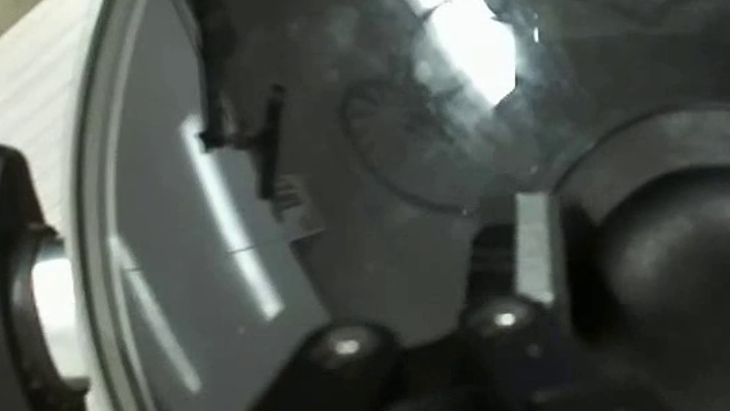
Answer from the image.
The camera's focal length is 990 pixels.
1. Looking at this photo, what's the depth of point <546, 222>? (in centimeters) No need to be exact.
15cm
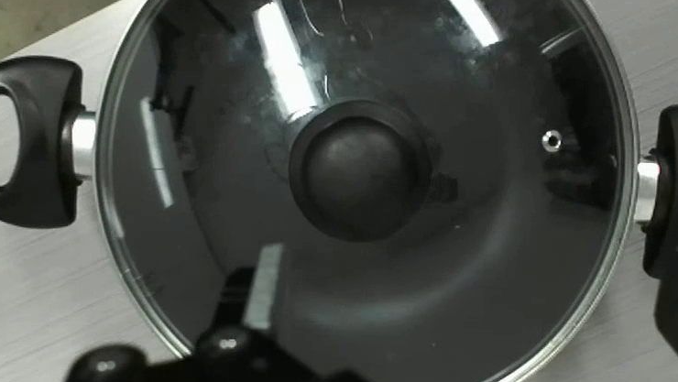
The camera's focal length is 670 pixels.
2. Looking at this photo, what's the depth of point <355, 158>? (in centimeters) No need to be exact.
27cm
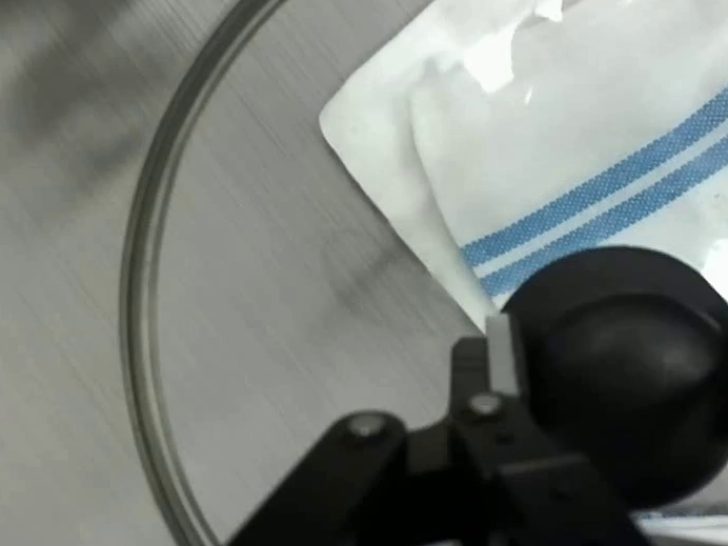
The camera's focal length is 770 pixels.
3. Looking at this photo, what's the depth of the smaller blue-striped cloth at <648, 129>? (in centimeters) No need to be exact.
29cm
